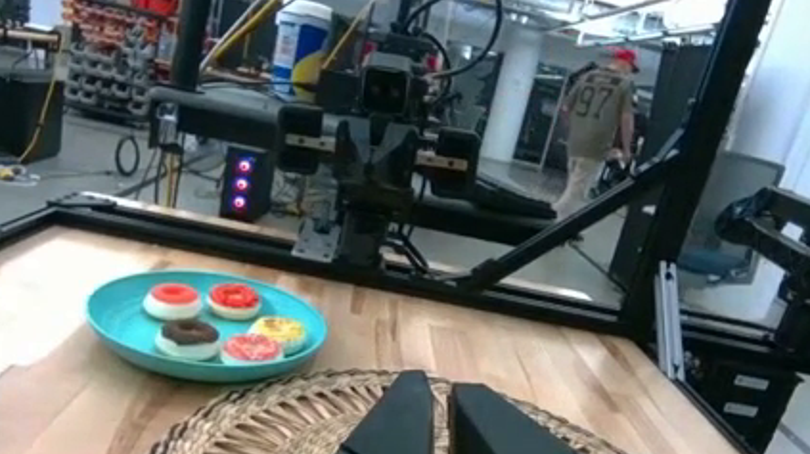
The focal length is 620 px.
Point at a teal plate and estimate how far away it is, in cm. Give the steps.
Location: (113, 305)
Edge pixels: (89, 317), (324, 336)
Size in the image = √((324 − 89)² + (336 − 317)²) = 236 px
Actual size ≈ 15.8 cm
Depth = focal length × actual size ÷ size in the image = 620 × 15.8 ÷ 236 = 41.5 cm
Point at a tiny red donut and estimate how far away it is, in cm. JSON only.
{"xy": [234, 295], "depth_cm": 47.4}
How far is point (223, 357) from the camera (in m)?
0.41
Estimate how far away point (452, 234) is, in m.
0.79
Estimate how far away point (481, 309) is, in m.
0.64
